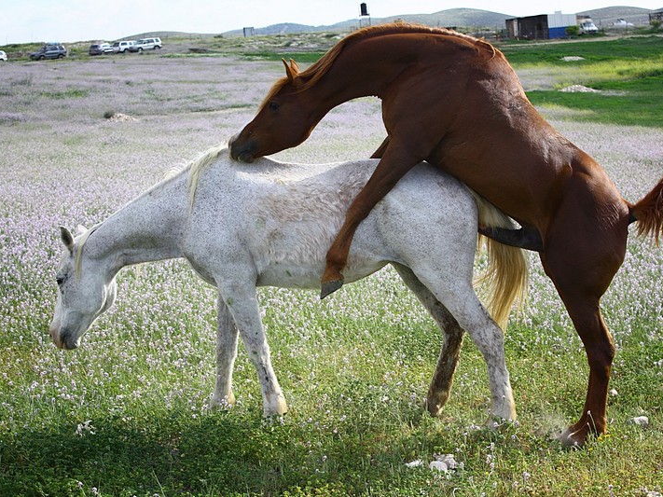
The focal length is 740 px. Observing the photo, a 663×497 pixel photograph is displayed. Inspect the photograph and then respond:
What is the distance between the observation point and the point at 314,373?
633 centimetres

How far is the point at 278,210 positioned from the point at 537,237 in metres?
1.83

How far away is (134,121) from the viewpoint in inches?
864

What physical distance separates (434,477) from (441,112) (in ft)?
7.71

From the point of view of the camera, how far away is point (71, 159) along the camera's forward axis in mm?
15481

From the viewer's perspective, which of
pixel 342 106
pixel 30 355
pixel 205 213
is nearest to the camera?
pixel 205 213

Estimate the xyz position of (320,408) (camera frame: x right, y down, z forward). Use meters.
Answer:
(-0.09, 1.23, 5.63)

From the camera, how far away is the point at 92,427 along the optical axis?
5.33 metres

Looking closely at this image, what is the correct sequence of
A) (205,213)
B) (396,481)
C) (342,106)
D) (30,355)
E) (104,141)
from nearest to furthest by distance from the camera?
(396,481) < (205,213) < (30,355) < (104,141) < (342,106)

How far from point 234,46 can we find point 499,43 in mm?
23794

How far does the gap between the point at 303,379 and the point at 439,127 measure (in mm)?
2548

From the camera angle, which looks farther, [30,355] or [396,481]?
[30,355]

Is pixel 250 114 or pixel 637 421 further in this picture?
pixel 250 114

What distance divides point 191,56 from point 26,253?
4019cm

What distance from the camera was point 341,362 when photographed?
662cm

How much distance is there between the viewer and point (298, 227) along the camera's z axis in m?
5.25

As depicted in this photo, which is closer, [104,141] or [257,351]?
[257,351]

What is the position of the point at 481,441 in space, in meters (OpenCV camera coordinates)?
(1.02, 1.31, 5.01)

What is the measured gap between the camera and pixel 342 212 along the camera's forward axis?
5249 mm

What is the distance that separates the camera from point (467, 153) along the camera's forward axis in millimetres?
4974

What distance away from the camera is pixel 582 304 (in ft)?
16.2

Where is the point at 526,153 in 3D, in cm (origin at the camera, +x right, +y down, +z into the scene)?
(129, -63, 485)

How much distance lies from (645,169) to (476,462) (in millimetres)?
10521
